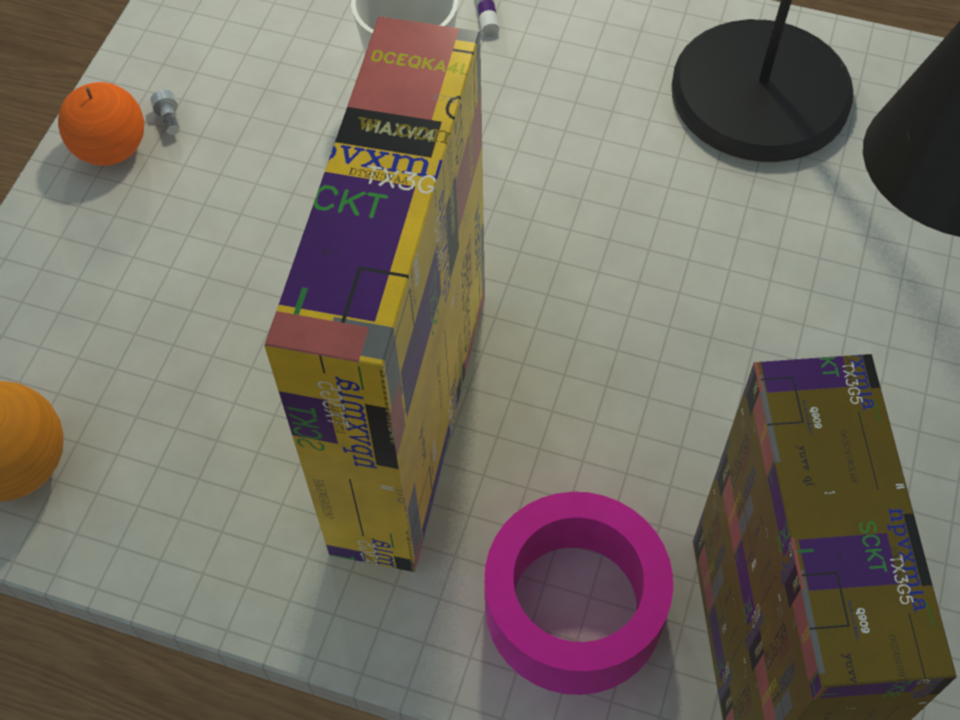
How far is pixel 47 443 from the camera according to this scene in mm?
795

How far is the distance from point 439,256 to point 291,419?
0.116 meters

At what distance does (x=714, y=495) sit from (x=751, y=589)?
0.086m

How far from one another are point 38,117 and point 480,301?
132.8cm

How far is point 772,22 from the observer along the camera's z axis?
1004mm

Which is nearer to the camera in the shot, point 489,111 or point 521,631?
point 521,631

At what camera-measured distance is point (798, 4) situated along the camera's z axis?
81.55 inches

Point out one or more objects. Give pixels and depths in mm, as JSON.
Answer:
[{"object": "box", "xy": [817, 555], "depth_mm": 562}]

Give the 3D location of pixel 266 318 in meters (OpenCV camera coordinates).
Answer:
(-0.148, -0.029, 0.895)

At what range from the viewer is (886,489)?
578mm

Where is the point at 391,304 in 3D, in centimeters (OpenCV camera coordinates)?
(-4.1, -2.6, 59.3)

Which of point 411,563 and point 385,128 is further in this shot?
point 411,563

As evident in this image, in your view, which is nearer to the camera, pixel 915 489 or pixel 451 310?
pixel 451 310

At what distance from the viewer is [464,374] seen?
2.839 ft

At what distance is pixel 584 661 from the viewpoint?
72.1 cm

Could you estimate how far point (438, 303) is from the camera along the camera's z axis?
702 millimetres

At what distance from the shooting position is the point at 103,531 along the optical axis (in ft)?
2.679

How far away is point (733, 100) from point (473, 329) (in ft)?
0.911
